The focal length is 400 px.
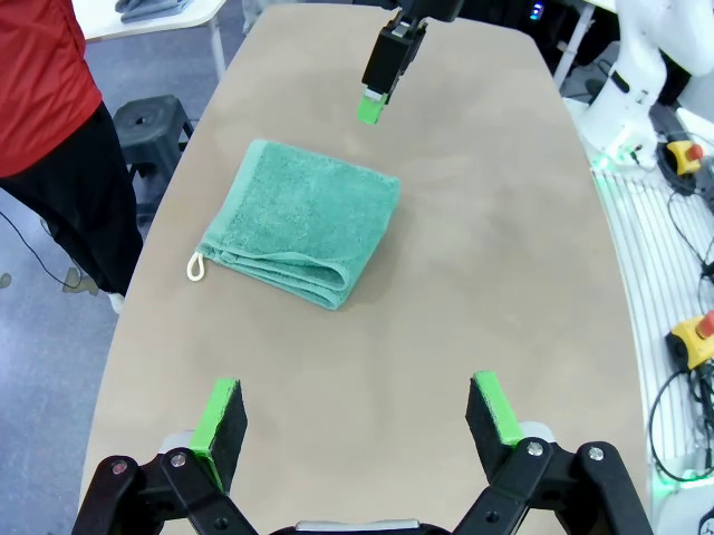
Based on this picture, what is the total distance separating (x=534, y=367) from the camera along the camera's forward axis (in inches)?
15.35

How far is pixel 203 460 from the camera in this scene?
0.315ft

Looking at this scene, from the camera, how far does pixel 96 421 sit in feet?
1.10

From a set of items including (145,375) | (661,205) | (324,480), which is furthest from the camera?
(661,205)

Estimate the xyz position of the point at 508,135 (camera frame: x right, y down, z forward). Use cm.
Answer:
(23.1, -21.1, 56.0)

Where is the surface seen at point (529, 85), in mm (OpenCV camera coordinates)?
(318, -347, 639)

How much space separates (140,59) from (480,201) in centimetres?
256.7

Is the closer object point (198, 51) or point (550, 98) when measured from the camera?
point (550, 98)

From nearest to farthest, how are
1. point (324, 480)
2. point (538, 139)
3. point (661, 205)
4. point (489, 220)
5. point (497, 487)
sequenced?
point (497, 487), point (324, 480), point (489, 220), point (538, 139), point (661, 205)

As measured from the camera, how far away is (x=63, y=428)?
109.4 cm

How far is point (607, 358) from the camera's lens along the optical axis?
1.301ft

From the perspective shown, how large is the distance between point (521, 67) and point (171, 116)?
3.633 feet

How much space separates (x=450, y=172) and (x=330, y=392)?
1.051ft

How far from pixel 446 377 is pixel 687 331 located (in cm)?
48.3

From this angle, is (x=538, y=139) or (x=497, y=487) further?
(x=538, y=139)

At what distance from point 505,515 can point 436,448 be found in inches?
11.86

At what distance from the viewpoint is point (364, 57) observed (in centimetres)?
64.0

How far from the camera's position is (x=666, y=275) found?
62.6 cm

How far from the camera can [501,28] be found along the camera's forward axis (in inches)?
29.52

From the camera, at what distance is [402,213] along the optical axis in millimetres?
473

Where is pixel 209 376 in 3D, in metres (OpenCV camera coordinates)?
(-0.143, 0.099, 0.368)

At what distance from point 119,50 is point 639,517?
3129 millimetres

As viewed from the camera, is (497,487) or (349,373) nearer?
(497,487)
